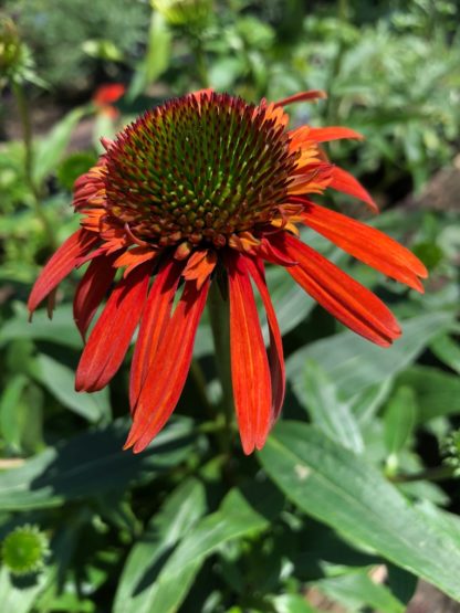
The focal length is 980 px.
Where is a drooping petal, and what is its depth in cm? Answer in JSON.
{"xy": [248, 359], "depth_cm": 19.8}
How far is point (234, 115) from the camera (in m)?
0.224
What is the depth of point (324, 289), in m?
0.205
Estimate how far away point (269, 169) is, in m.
0.216
